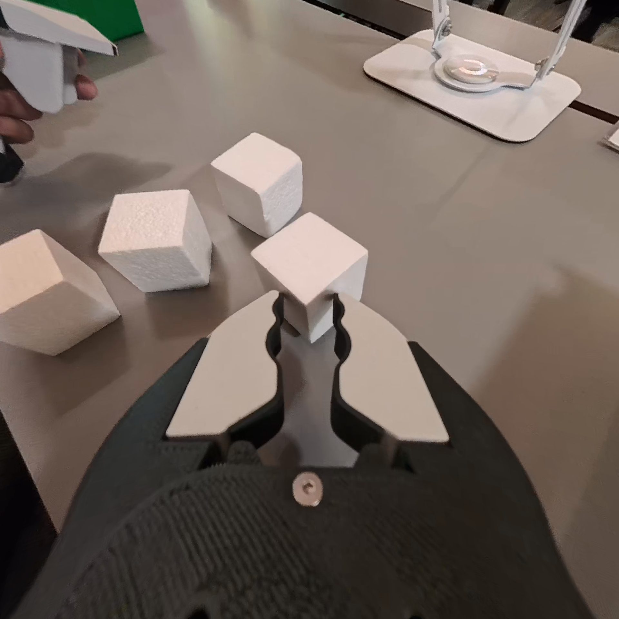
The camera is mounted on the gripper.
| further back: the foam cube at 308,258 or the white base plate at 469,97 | the white base plate |
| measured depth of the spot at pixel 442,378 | 8.1 cm |
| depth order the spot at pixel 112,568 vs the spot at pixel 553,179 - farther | the spot at pixel 553,179 |
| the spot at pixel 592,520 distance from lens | 13.7 cm |
